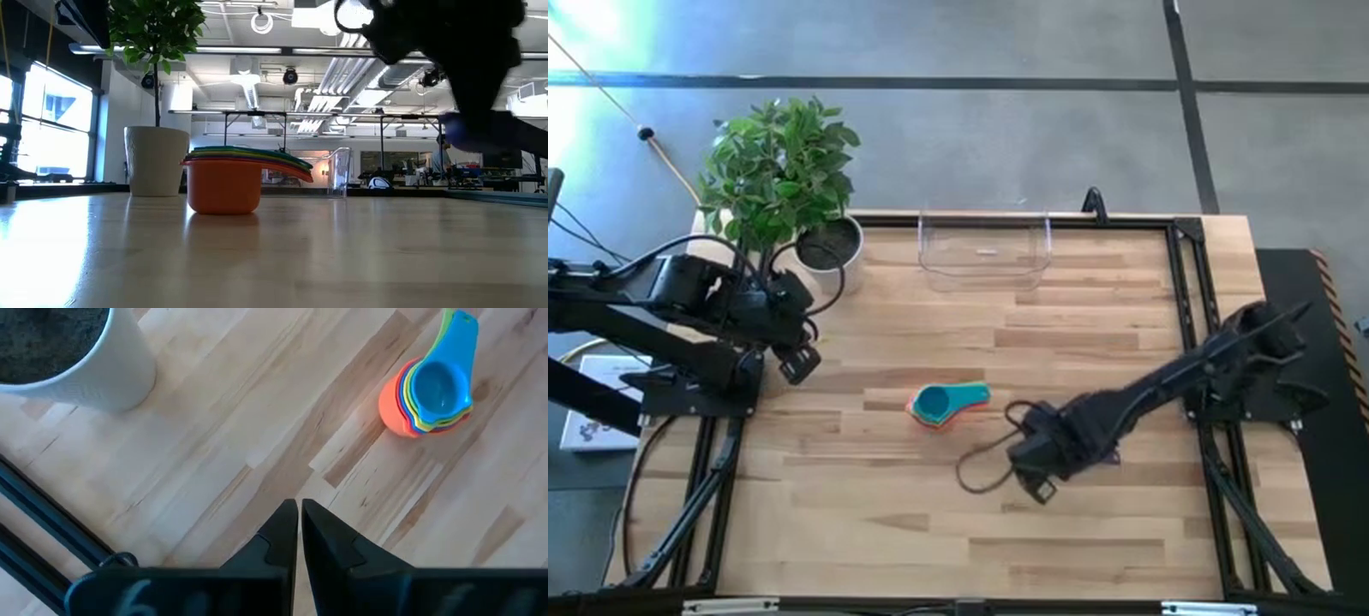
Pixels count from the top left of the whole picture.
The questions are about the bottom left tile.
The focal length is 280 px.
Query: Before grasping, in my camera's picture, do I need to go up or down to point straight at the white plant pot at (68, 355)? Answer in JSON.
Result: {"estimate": "up"}
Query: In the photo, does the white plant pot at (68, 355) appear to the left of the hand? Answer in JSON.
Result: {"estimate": true}
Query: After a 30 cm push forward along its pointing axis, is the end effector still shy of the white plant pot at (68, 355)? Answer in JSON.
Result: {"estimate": false}
